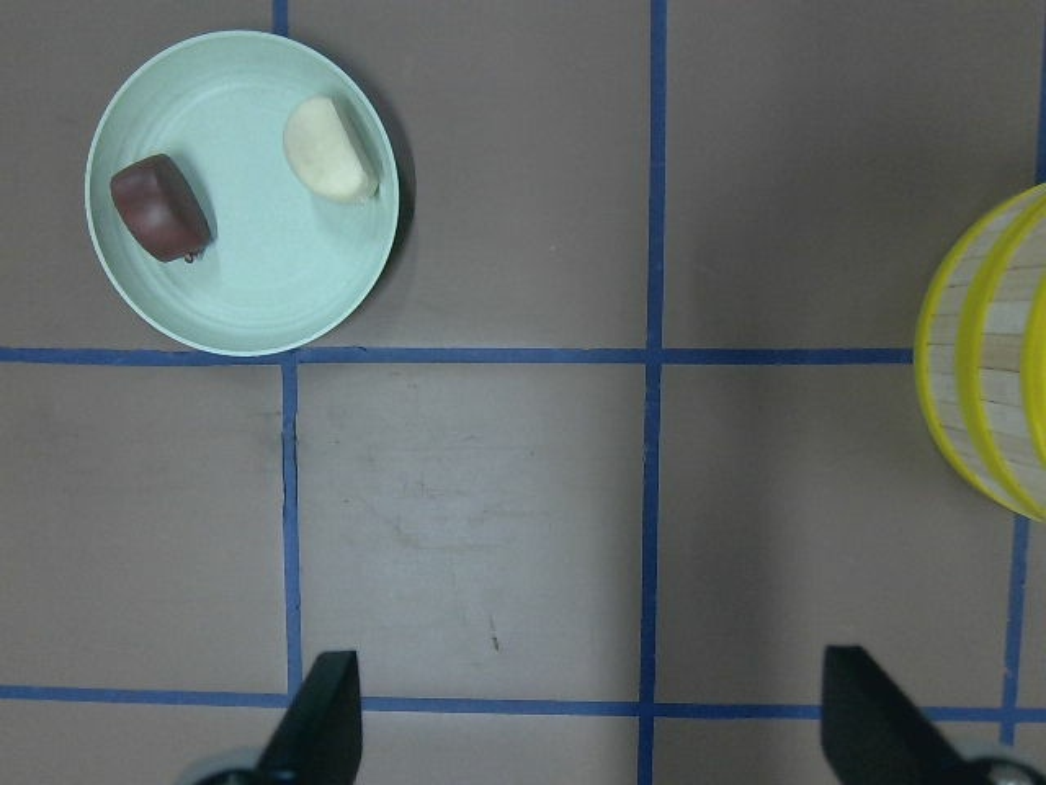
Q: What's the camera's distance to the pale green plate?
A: Approx. 0.496 m
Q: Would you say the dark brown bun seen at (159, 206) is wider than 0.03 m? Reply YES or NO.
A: YES
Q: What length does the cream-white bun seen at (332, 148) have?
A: Approx. 0.065 m
